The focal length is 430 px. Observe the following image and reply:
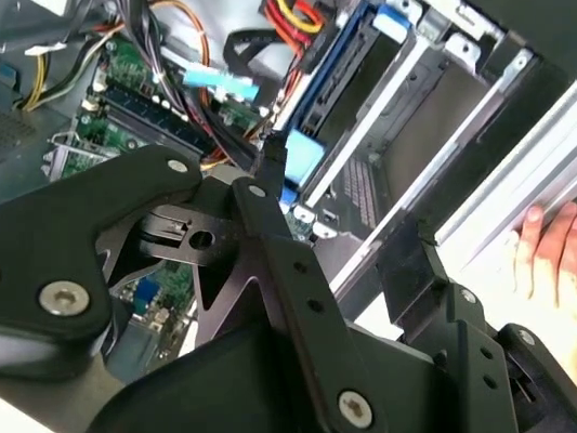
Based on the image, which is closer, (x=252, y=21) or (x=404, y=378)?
(x=404, y=378)

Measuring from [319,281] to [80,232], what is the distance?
0.144 feet

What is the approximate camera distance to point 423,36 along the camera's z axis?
0.204m

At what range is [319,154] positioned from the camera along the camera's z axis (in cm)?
23.5

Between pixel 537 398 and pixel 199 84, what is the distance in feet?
0.510

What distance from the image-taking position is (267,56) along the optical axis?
1.194 feet

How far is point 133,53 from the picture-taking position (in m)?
0.360

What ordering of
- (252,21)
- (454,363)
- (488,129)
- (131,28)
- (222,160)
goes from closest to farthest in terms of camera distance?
(454,363) < (488,129) < (131,28) < (222,160) < (252,21)

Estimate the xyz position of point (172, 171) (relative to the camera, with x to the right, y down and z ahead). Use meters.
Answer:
(-0.027, -0.010, 0.101)

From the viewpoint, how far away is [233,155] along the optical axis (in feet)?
1.041

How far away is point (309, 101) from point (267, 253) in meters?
0.163

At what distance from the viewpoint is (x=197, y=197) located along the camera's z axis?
0.340 ft

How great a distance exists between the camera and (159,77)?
0.976ft

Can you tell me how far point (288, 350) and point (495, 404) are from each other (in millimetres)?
40

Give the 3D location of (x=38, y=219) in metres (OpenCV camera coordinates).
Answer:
(-0.042, 0.000, 0.073)

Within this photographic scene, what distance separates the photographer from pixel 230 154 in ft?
1.038

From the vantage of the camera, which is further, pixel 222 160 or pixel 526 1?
pixel 222 160

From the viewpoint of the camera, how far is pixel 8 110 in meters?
0.369

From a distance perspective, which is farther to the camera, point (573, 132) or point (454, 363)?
point (573, 132)

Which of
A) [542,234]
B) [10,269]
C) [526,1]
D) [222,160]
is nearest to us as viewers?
[10,269]

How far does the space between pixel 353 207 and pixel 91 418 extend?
0.245 m

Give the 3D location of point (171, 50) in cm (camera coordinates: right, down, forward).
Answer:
(-9.8, -13.9, 36.8)

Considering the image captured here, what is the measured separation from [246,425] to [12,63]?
42.8cm
